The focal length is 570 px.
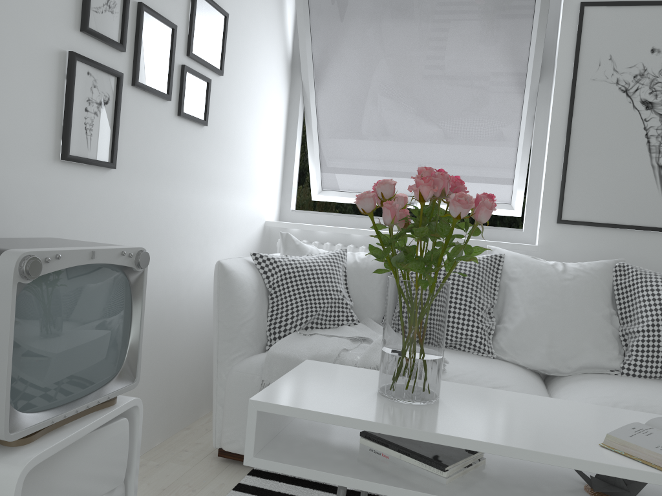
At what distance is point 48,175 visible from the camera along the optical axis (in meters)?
1.59

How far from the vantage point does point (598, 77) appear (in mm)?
2752

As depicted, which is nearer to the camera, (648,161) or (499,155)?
(648,161)

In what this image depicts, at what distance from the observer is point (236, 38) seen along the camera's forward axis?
2601 millimetres

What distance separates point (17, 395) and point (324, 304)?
1.45m

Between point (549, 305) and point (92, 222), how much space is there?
1.75 m

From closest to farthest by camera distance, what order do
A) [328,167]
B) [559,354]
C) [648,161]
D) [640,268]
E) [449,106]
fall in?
1. [559,354]
2. [640,268]
3. [648,161]
4. [449,106]
5. [328,167]

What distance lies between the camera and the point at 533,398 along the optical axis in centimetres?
159

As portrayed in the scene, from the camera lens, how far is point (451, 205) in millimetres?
1255

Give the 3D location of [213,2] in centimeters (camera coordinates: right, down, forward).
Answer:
(-48, -100, 234)

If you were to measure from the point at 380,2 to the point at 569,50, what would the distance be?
0.98 meters

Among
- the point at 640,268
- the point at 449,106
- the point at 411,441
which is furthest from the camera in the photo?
the point at 449,106

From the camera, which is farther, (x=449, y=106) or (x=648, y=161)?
(x=449, y=106)

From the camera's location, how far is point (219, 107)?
251 cm

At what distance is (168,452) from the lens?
2.23 m

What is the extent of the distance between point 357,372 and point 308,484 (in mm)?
626

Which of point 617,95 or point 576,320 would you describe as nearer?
point 576,320

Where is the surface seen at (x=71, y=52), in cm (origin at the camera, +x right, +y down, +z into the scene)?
(-73, -55, 161)

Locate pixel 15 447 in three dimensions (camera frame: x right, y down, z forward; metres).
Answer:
(-0.59, 0.38, 1.08)

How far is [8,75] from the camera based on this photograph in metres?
1.43

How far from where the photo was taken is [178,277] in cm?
232

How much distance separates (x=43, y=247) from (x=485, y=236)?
7.77 feet

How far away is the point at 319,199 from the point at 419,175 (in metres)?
2.25
